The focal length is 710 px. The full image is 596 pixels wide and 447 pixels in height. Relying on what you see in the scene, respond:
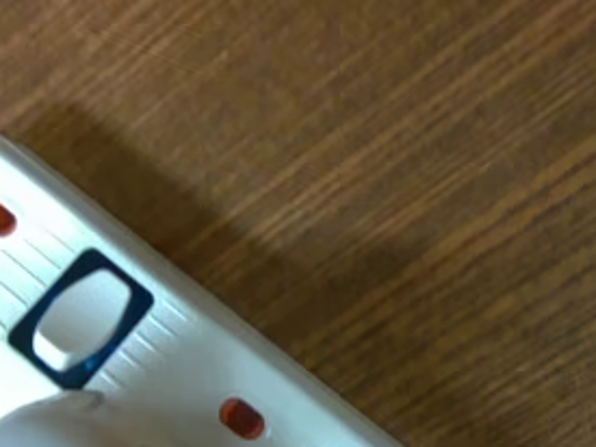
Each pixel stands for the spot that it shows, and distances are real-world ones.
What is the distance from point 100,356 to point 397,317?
5.3 centimetres

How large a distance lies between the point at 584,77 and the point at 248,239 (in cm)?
6.9

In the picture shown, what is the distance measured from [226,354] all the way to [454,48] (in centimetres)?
6.9

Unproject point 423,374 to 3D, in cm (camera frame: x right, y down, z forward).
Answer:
(2.4, 2.8, 12.8)

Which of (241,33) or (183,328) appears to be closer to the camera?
(183,328)

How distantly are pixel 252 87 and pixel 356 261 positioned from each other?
39 mm

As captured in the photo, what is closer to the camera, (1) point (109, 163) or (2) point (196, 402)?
(2) point (196, 402)

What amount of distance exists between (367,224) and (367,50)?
0.108 ft

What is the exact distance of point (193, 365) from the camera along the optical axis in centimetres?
11.6

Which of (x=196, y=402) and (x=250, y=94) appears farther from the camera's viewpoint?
(x=250, y=94)

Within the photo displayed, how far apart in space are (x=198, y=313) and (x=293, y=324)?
0.022m

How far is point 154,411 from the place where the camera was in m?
0.113

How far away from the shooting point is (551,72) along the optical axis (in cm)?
12.8

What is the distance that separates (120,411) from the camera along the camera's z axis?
10.6 centimetres

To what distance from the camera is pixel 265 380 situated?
4.55 inches

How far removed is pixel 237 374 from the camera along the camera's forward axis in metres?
0.116

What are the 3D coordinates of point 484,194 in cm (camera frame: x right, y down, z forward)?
(3.4, -0.5, 12.9)

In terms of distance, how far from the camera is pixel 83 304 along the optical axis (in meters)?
0.118

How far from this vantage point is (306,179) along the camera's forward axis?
13.6cm

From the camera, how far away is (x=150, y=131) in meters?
0.142

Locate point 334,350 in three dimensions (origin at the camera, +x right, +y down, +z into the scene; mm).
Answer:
(7, 24, 132)
